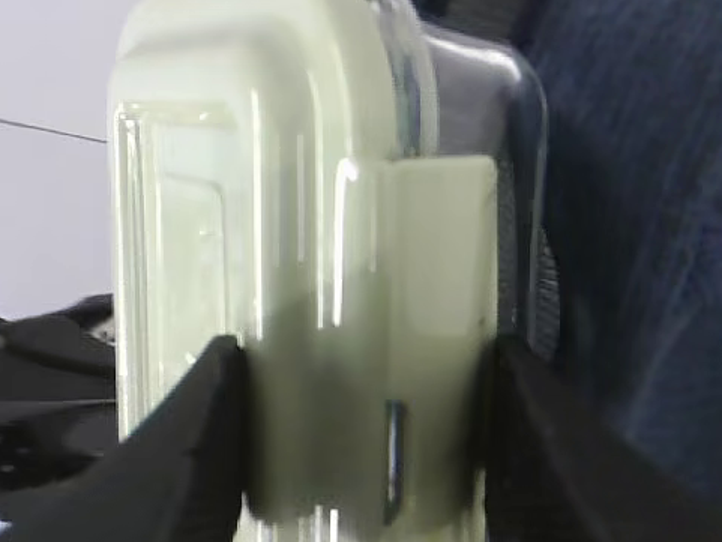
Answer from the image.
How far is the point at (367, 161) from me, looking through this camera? The point at (367, 161) sits about 90 mm away.
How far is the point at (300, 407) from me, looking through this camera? The point at (300, 407) sits about 101 mm away.
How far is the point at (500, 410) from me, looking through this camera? The point at (500, 410) sits about 101 mm away.
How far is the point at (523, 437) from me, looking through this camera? The point at (523, 437) sits about 92 mm away.
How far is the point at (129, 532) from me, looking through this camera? The point at (129, 532) sits about 69 mm away.
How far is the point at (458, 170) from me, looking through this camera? The point at (458, 170) sits about 92 mm away.
